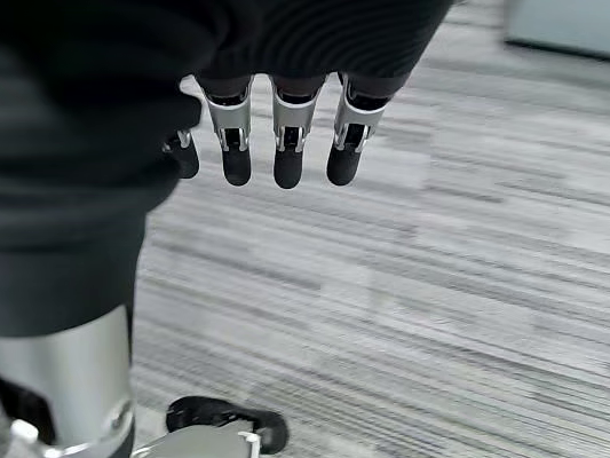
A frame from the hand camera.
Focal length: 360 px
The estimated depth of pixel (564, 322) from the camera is 54.4 centimetres.
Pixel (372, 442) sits 48.6 centimetres from the camera.
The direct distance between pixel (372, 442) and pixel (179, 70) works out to 54.1 centimetres.
